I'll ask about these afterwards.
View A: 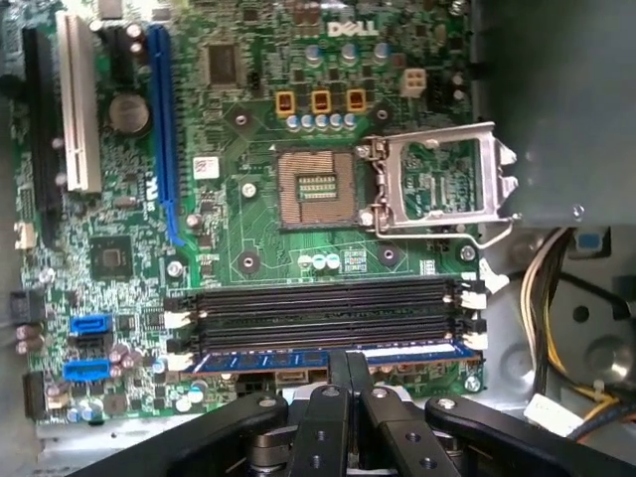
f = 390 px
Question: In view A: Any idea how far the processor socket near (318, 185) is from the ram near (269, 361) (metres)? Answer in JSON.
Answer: {"result_m": 0.094}

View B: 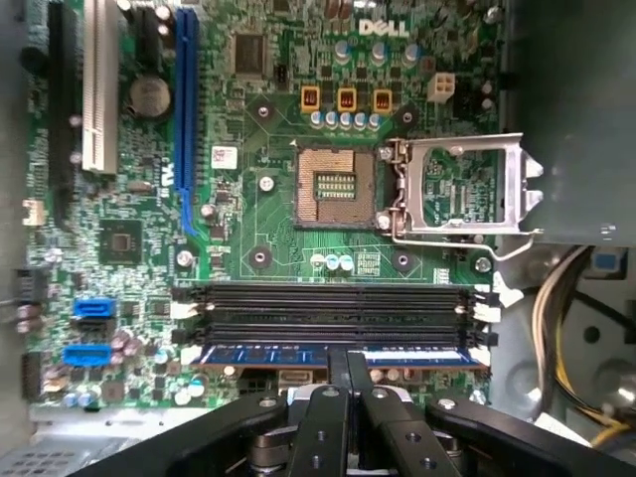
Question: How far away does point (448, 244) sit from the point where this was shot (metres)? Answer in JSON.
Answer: {"result_m": 0.196}

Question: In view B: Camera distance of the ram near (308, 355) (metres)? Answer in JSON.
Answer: {"result_m": 0.193}

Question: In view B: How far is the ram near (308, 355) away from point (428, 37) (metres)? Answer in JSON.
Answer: {"result_m": 0.176}

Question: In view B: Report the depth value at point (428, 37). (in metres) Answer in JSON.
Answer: {"result_m": 0.206}

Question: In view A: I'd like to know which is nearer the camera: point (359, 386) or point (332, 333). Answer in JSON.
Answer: {"result": "point (359, 386)"}

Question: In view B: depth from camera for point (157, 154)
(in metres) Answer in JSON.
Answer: {"result_m": 0.202}

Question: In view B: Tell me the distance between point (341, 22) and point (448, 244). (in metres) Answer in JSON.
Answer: {"result_m": 0.128}

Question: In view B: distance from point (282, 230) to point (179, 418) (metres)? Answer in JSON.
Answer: {"result_m": 0.118}

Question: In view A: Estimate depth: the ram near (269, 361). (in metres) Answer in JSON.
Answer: {"result_m": 0.194}

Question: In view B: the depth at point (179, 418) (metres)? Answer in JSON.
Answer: {"result_m": 0.213}

